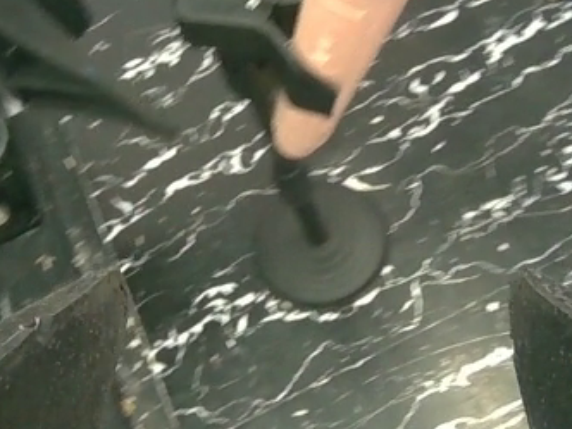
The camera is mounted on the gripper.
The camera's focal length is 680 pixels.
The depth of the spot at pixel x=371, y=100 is 0.597 metres.
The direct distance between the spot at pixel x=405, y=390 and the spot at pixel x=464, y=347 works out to 0.054 metres.
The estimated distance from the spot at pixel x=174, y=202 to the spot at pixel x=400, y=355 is 0.234 metres.
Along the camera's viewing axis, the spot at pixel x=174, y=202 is 0.596 metres out.
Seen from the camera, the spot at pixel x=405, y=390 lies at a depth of 0.499 metres.
